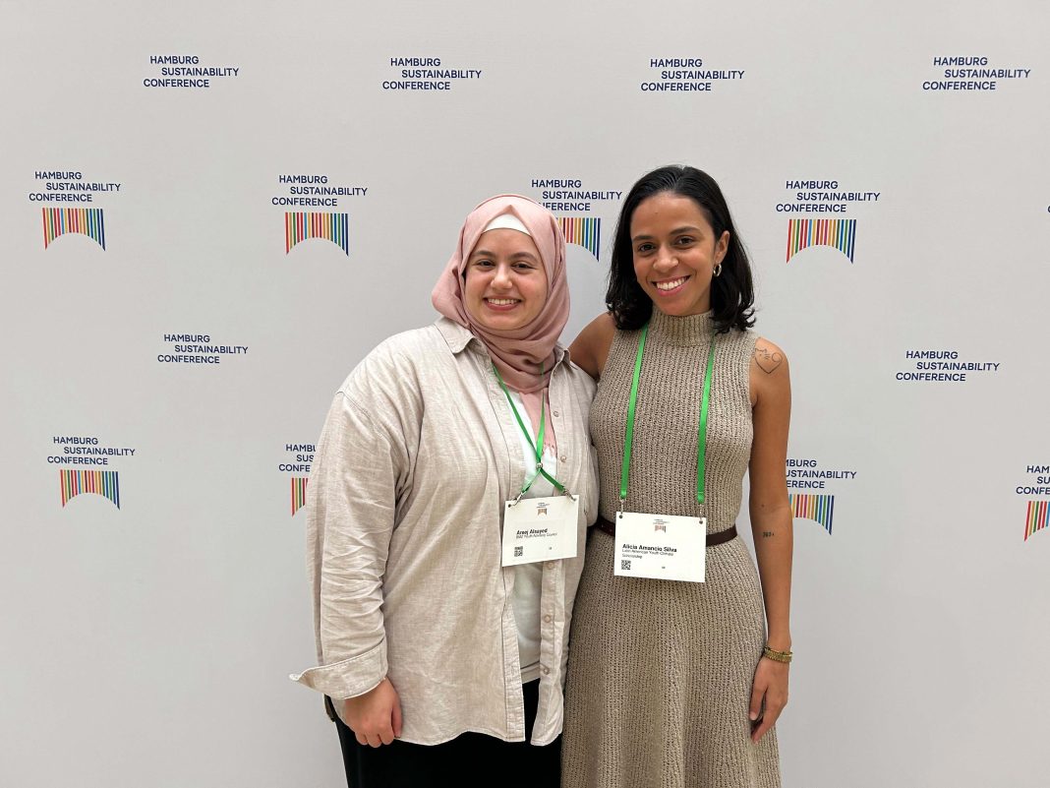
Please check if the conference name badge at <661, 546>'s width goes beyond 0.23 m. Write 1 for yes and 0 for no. 0
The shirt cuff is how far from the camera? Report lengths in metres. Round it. around 1.2 m
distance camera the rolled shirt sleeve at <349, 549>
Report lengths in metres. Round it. around 1.2 m
